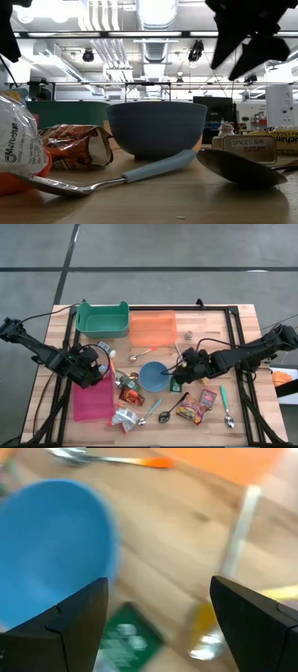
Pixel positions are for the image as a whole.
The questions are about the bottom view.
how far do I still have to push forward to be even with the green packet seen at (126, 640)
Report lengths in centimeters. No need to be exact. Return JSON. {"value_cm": 7}
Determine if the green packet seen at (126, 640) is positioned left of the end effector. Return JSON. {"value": true}
